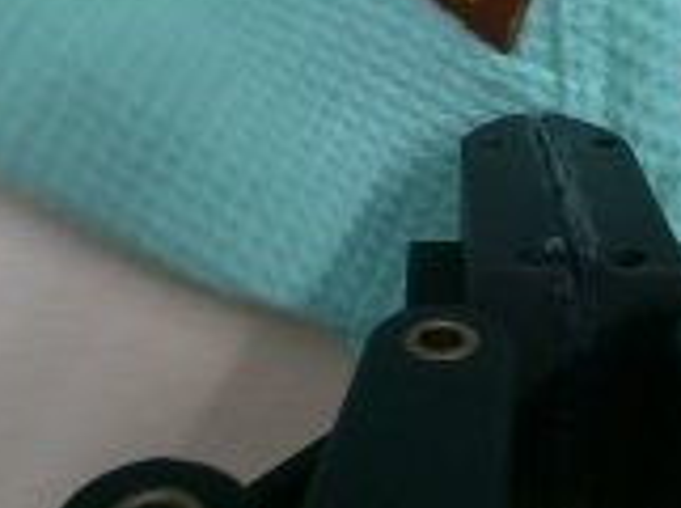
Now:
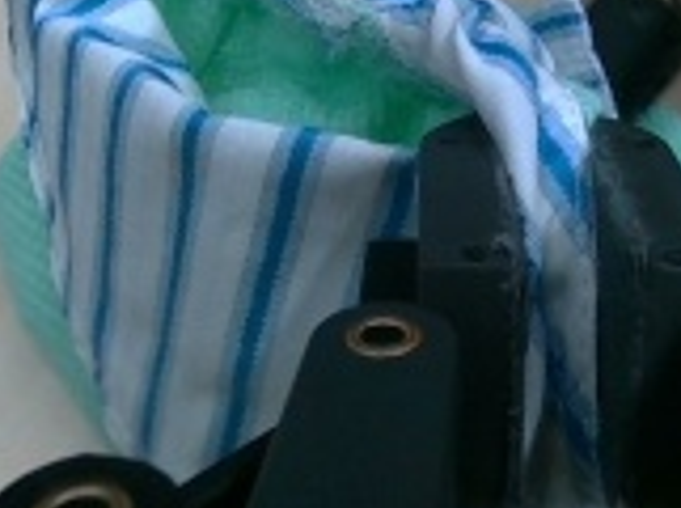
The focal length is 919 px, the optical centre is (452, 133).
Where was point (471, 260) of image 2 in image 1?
on the gripper
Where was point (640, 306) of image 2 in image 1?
on the gripper
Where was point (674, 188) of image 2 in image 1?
on the gripper
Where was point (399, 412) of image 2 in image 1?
on the gripper
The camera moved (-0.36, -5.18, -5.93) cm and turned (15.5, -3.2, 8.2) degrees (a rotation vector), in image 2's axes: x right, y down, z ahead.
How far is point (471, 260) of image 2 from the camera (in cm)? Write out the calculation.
Match in image 1: it moves with the camera, so can't triangulate
Depth ≈ 8.0 cm
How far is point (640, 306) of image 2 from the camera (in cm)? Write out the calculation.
Match in image 1: it moves with the camera, so can't triangulate
Depth ≈ 7.8 cm
